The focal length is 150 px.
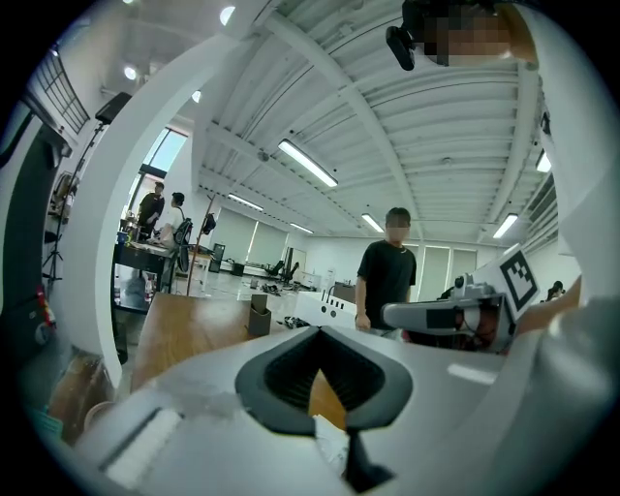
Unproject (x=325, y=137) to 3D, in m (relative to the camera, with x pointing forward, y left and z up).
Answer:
(1.752, -0.159, 1.601)

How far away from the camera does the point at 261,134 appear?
6.119 feet

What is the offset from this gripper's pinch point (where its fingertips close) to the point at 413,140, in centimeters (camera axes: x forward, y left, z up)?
(127.4, -125.2, 145.0)

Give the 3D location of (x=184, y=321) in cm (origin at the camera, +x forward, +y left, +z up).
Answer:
(42.9, 50.3, -27.5)

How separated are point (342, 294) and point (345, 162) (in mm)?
3887

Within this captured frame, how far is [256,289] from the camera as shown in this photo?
12.682 feet

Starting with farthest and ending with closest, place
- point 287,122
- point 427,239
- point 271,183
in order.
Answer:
point 427,239, point 271,183, point 287,122

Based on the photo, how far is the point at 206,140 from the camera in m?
2.01

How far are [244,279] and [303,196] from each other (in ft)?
10.70

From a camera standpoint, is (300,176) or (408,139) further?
(300,176)

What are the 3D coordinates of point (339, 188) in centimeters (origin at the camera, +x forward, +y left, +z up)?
(298.3, -55.6, 134.6)

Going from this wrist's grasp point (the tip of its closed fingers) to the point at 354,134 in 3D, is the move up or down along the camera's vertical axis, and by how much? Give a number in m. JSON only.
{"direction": "up", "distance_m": 1.593}

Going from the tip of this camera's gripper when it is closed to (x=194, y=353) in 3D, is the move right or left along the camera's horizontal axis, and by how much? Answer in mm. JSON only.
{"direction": "left", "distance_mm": 355}

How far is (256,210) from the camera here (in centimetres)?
450.2

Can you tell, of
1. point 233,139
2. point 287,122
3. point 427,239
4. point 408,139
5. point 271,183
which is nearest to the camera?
point 408,139

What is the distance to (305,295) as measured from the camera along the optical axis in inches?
98.25

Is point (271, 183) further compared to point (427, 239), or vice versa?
point (427, 239)

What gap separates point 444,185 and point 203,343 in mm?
3296

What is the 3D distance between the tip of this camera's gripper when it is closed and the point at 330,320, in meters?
2.23

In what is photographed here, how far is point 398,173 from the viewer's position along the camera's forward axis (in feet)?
6.04

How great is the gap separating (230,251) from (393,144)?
16.395 ft

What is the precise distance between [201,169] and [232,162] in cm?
116.2

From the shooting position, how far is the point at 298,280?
5.09 meters

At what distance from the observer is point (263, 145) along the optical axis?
2.11m

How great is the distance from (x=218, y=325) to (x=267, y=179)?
11.328ft

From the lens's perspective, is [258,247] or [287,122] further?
[258,247]

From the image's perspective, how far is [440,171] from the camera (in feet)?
5.43
